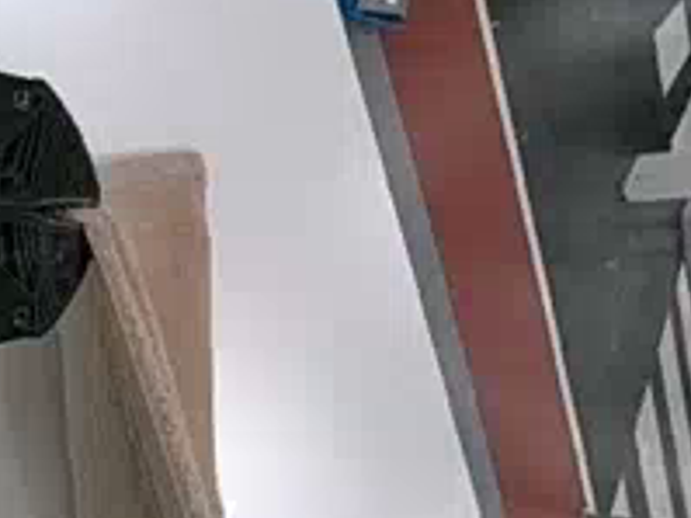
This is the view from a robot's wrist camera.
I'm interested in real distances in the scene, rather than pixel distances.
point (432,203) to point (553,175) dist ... 1.3 m
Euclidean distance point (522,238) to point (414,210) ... 1.0 m
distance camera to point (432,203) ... 2.6 m
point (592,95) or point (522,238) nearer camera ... Point (522,238)
